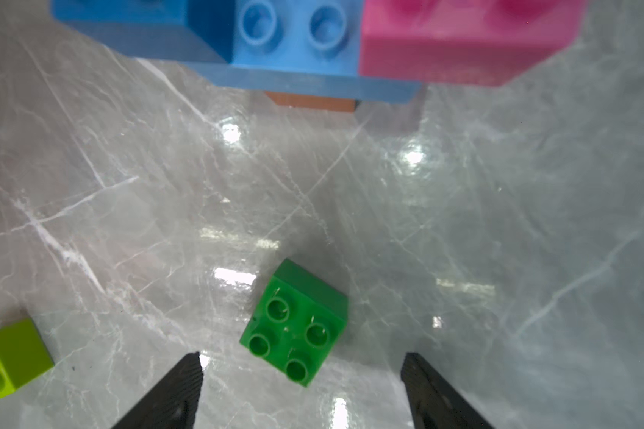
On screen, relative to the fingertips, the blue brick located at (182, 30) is higher.
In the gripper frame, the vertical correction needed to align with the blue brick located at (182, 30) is 97 millimeters up.
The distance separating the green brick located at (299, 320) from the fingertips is 17 millimeters.
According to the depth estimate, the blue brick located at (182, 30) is 52 millimeters from the camera.
